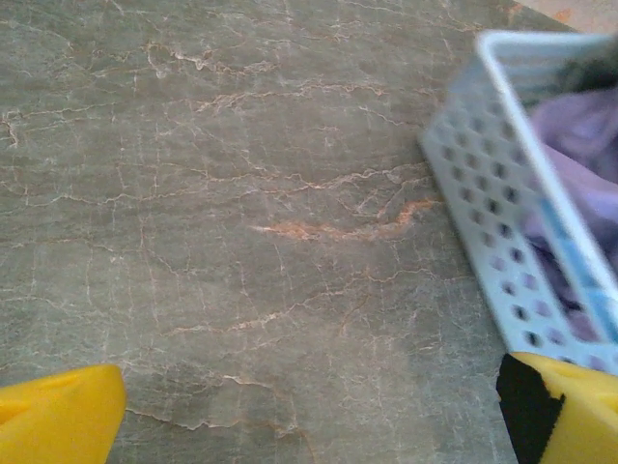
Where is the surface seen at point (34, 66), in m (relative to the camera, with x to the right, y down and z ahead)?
(-0.149, -0.092, 0.208)

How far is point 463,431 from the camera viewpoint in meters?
0.20

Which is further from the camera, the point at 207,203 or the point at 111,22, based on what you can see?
the point at 111,22

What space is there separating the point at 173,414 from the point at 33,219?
0.11 meters

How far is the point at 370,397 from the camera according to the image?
0.20m

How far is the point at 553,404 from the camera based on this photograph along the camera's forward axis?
0.07 metres

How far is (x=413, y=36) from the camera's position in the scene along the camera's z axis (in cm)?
31.0

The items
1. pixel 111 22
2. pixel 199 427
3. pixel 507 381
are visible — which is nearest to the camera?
pixel 507 381

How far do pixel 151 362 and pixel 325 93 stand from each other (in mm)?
198

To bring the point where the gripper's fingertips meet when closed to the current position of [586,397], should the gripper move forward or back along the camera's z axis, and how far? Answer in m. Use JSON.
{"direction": "back", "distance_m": 0.026}

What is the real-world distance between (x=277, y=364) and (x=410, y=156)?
165mm

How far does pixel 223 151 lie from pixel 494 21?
0.30 metres

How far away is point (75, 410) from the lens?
7.7 cm

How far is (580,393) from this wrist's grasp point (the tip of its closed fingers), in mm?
55

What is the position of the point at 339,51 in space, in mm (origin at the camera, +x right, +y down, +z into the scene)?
(26, -134, 279)

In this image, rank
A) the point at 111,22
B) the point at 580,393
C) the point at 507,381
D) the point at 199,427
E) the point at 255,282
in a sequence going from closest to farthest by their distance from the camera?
the point at 580,393
the point at 507,381
the point at 199,427
the point at 255,282
the point at 111,22

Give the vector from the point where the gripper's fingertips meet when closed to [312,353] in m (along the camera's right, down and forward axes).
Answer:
(0.003, 0.027, 0.102)

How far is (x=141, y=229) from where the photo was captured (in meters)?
0.19

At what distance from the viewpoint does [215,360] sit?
0.597ft

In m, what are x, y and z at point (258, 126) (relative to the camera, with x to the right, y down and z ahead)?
(-0.029, -0.066, 0.236)

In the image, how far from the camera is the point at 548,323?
0.19 meters

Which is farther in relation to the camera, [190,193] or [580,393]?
[190,193]

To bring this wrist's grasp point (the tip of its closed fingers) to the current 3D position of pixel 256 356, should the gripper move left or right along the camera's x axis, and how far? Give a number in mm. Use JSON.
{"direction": "left", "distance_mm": 25}

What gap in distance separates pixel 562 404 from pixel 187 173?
7.57 inches

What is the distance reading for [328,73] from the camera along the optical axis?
26.8 centimetres

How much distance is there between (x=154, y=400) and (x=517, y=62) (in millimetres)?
259

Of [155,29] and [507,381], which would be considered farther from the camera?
[155,29]
